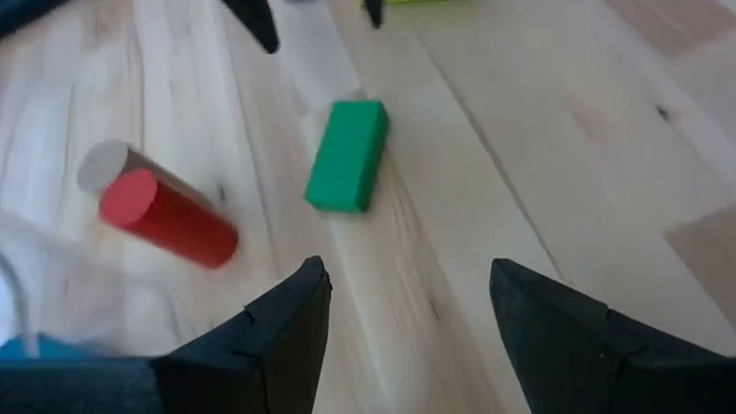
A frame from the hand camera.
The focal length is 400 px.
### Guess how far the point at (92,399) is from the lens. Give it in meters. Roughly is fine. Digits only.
0.04

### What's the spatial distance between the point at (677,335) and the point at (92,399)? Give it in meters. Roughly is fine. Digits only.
0.18

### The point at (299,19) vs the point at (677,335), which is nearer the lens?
point at (677,335)

